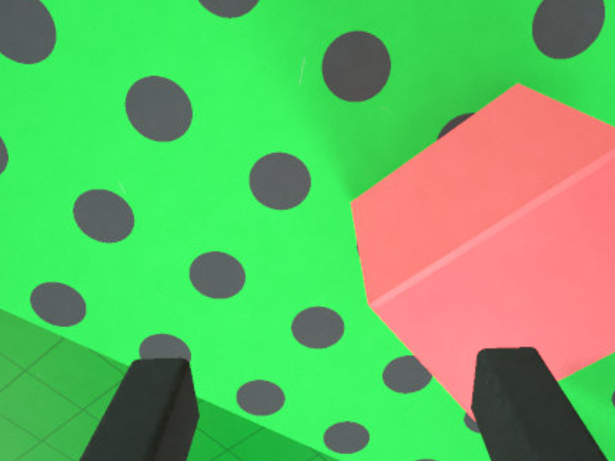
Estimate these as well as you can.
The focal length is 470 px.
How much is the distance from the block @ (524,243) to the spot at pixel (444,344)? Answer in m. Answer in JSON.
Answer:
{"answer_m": 0.035}
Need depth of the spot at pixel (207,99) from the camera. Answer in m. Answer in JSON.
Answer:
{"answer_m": 0.163}
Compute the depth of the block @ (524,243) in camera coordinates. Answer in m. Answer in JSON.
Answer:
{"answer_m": 0.112}
